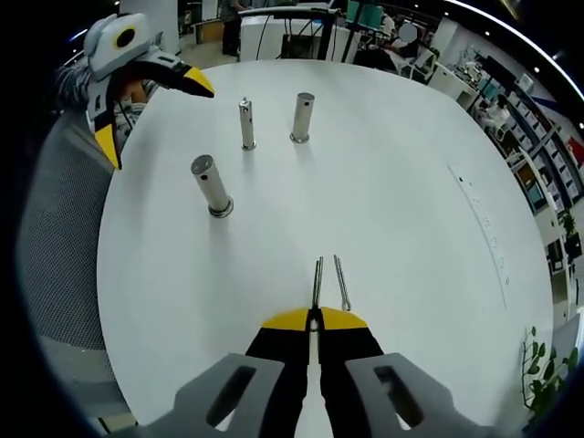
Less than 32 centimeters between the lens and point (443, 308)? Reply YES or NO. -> YES
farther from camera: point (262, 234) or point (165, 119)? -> In terms of distance to the camera, between point (262, 234) and point (165, 119) the larger belongs to point (165, 119).
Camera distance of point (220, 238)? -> The picture puts point (220, 238) at a depth of 17.1 centimeters.
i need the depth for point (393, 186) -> The distance between the camera and point (393, 186) comes out to 22.9 centimeters.
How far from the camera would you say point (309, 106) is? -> Seen from the camera, point (309, 106) lies at a depth of 18.9 centimeters.
